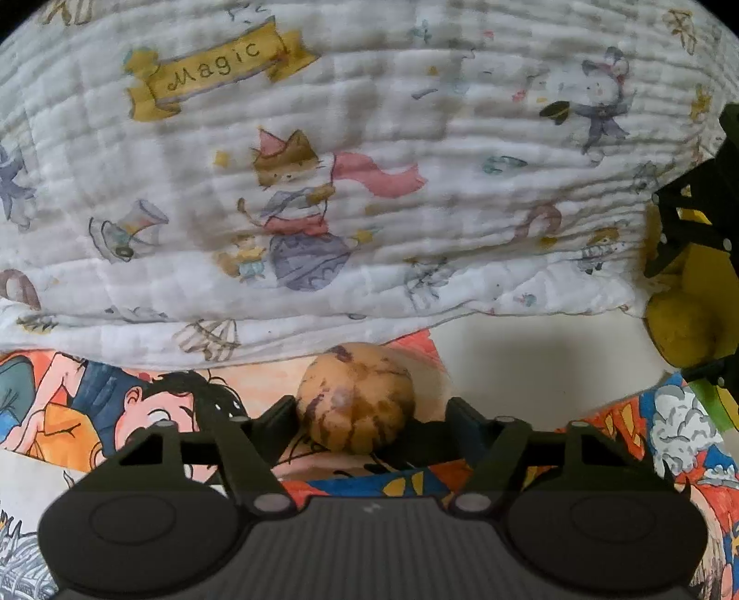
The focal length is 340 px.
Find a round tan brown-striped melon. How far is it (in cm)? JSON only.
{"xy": [356, 399], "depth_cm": 12.8}
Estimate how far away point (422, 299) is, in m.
0.19
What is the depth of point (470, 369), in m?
0.19
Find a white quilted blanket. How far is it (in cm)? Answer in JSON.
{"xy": [370, 185], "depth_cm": 13.9}
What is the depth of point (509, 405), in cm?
17.2
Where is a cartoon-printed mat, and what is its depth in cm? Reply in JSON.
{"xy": [116, 416], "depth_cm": 14.2}
